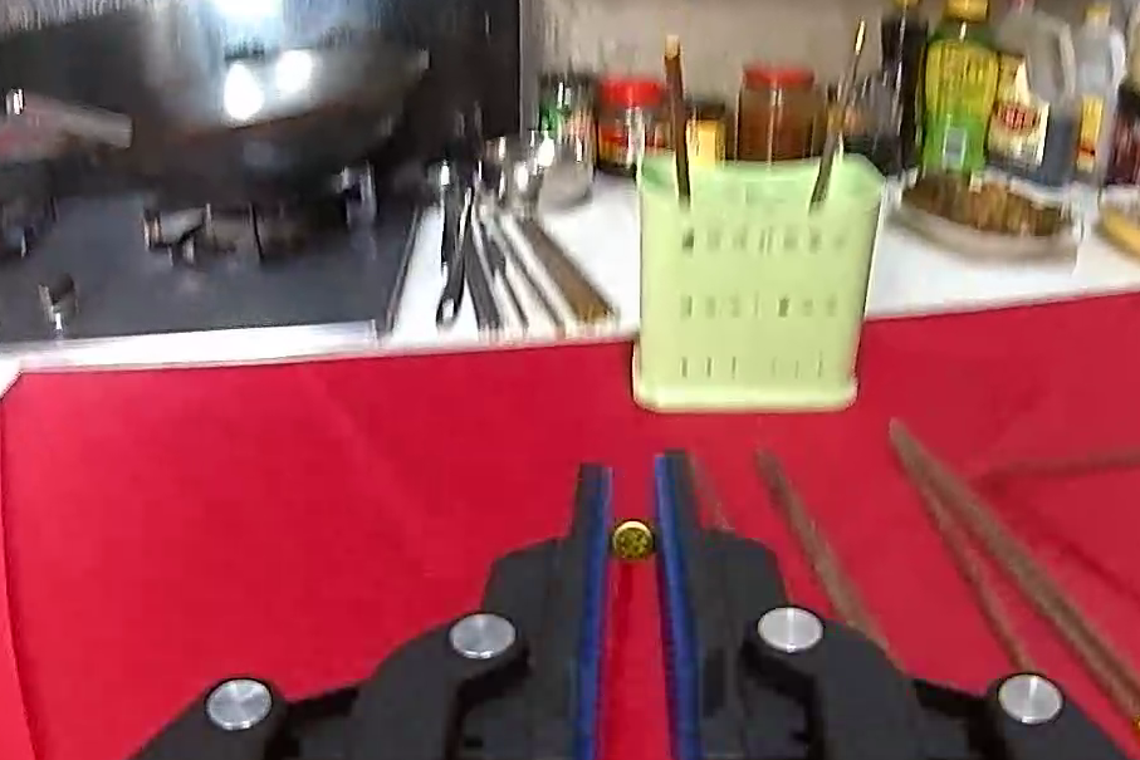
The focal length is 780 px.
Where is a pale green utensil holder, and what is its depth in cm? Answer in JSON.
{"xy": [753, 288], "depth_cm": 43.4}
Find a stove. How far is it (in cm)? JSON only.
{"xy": [20, 276], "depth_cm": 61.6}
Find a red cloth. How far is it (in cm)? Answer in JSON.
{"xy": [132, 538], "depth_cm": 33.4}
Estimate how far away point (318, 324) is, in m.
0.54
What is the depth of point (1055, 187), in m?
0.91
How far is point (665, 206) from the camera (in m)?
0.41
